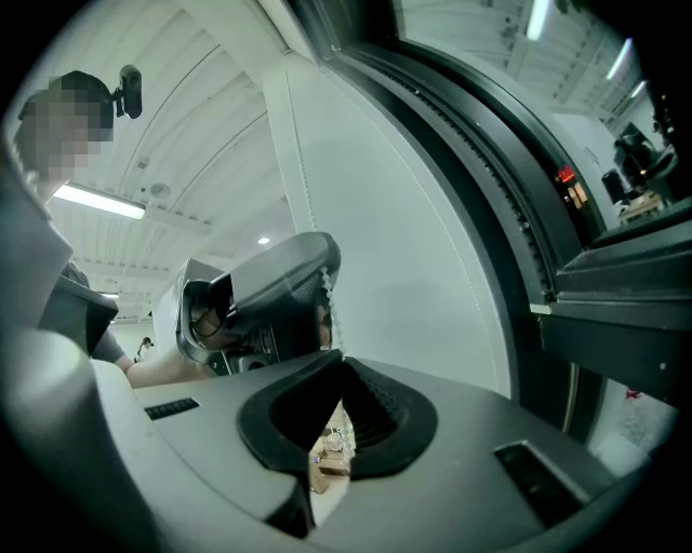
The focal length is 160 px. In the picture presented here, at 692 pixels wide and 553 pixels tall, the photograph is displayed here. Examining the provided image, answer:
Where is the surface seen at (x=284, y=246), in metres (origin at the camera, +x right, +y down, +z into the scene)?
(-0.037, -0.018, 0.100)

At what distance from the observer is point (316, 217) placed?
263 millimetres

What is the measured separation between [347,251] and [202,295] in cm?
18.8

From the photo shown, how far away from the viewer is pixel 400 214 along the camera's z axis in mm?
221

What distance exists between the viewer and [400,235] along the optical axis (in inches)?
8.66

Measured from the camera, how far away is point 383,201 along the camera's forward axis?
0.231 metres

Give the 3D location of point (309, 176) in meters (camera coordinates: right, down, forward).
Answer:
(-0.062, -0.183, 0.275)

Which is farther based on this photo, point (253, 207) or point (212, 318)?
point (253, 207)

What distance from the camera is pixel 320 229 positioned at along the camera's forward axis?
258 millimetres

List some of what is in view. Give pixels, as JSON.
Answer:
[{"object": "bead chain", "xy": [332, 306]}]

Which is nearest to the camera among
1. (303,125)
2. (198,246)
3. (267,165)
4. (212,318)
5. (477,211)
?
(212,318)

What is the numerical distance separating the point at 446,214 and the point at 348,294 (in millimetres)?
182

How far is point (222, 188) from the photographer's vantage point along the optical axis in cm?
146.0

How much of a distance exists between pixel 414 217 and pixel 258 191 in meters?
2.040

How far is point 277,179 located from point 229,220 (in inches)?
32.30

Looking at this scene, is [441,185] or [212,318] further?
[441,185]

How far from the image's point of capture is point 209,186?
4.406 feet

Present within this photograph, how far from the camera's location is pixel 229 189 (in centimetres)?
152.3
